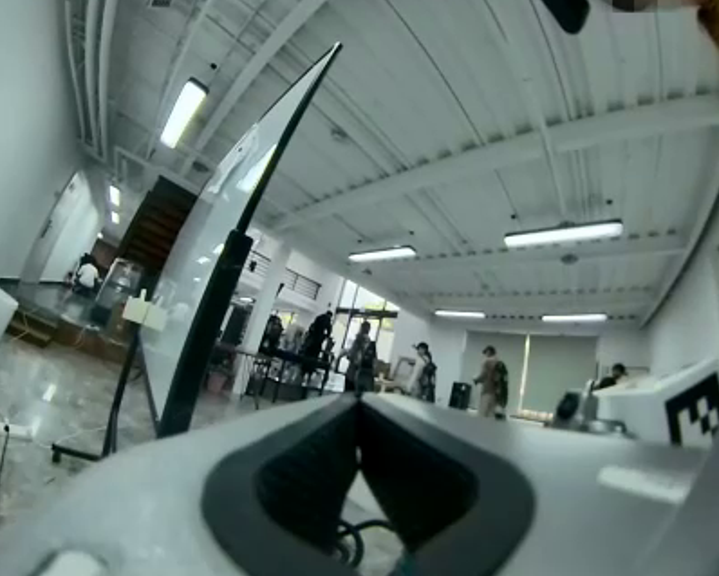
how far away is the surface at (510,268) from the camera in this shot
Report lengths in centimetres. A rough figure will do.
386 cm
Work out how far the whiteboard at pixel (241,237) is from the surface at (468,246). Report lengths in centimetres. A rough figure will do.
371 cm
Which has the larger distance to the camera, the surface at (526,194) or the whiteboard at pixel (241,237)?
The surface at (526,194)
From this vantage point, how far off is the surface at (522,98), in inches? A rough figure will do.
56 in
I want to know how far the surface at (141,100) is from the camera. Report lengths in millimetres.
2002 mm
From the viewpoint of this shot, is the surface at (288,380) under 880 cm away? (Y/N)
Y
